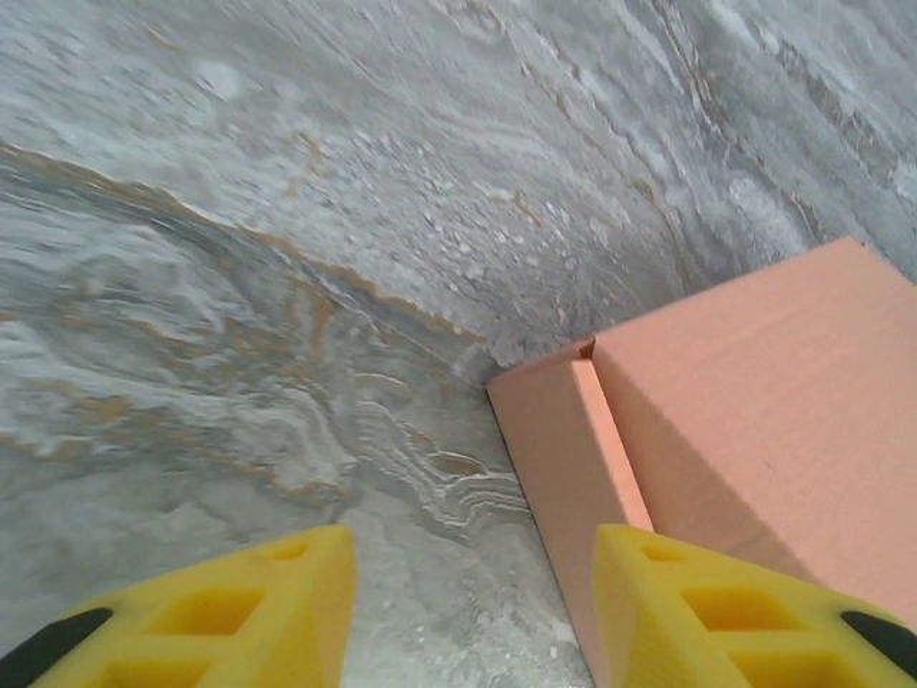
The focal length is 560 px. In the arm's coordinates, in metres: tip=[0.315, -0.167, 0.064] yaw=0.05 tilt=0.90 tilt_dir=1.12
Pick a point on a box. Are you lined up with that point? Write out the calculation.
Box: pixel (737, 422)
Spot straight below the gripper: (368, 548)
Error right in the picture ~ 0.060 m
Error up in the picture ~ 0.026 m
Picture right, in the arm's axes = (cos(yaw), sin(yaw)) = (cos(0.05), sin(0.05)) = (0.999, 0.050)
Picture up, in the arm's axes = (-sin(yaw), cos(yaw)) = (-0.050, 0.999)
Move = error right * picture right + error up * picture up = 0.060 * (0.999, 0.050) + 0.026 * (-0.050, 0.999) = (0.059, 0.029) m
Goal = tip + move = (0.315, -0.167) + (0.059, 0.029) = (0.374, -0.138) m
Length of the move = sqrt(0.059**2 + 0.029**2) = 0.066 m
Lined up (within 0.02 m)? 0.066 >= 0.02, so no
